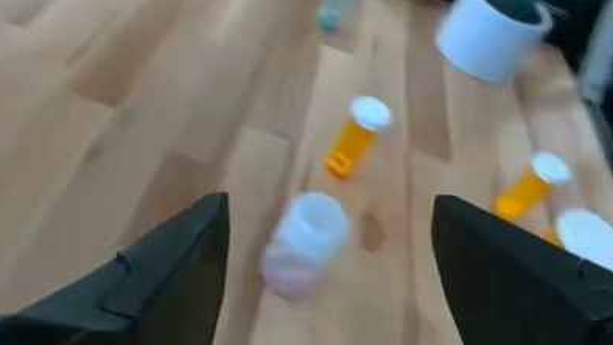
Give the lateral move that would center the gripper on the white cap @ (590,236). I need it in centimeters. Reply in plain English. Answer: Centering the tool tip on the white cap @ (590,236) calls for a sideways translation of 17.8 cm to the right.
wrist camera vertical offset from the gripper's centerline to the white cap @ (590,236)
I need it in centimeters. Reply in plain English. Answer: From the hand camera's perspective, the white cap @ (590,236) is offset from the gripper centerline by 11.7 cm down.
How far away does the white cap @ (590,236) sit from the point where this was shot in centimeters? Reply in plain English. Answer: The camera sees the white cap @ (590,236) at a depth of 32.0 cm.
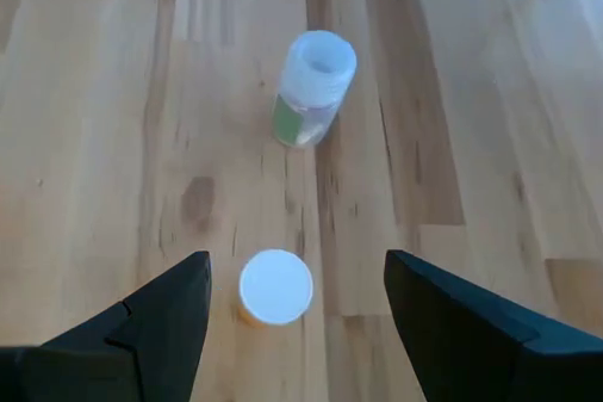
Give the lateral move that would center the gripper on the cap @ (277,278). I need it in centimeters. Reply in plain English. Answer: Centering the tool tip on the cap @ (277,278) calls for a sideways translation of 0.7 cm to the left.
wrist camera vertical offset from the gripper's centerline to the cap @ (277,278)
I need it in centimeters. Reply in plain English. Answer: From the hand camera's perspective, the cap @ (277,278) is offset from the gripper centerline by 1.9 cm down.
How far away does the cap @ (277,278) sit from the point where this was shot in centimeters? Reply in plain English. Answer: The camera sees the cap @ (277,278) at a depth of 13.9 cm.
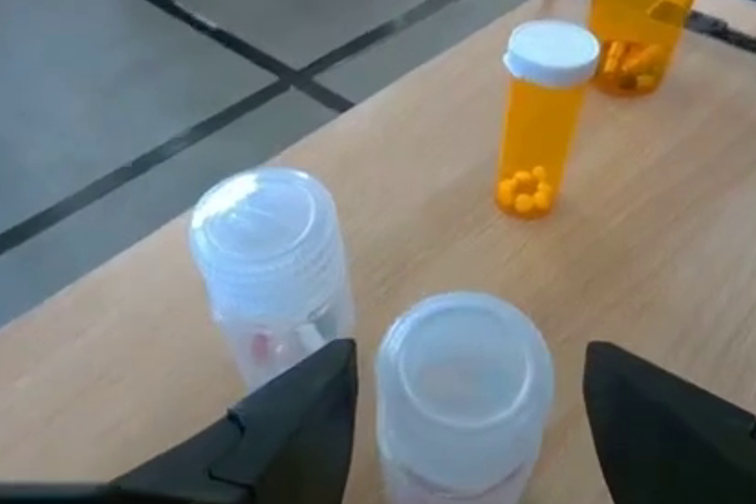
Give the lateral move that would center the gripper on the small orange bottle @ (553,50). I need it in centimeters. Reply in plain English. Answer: Centering the tool tip on the small orange bottle @ (553,50) calls for a sideways translation of 2.6 cm to the right.
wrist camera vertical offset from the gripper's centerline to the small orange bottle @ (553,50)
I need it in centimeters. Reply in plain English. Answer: From the hand camera's perspective, the small orange bottle @ (553,50) is offset from the gripper centerline by 5.6 cm up.
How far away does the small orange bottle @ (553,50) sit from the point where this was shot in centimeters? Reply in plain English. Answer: The camera sees the small orange bottle @ (553,50) at a depth of 17.1 cm.
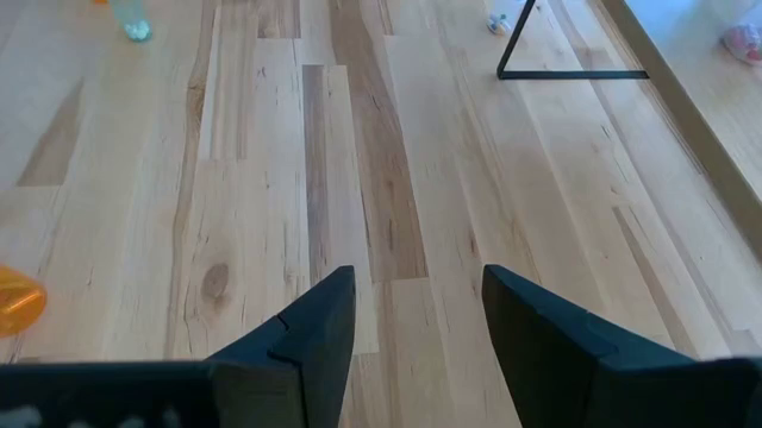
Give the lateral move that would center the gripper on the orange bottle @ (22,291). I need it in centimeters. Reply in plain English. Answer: Centering the tool tip on the orange bottle @ (22,291) calls for a sideways translation of 23.9 cm to the left.
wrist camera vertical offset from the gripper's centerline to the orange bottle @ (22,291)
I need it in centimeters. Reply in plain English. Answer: From the hand camera's perspective, the orange bottle @ (22,291) is offset from the gripper centerline by 7.3 cm down.
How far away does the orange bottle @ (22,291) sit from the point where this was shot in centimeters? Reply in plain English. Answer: The camera sees the orange bottle @ (22,291) at a depth of 23.8 cm.
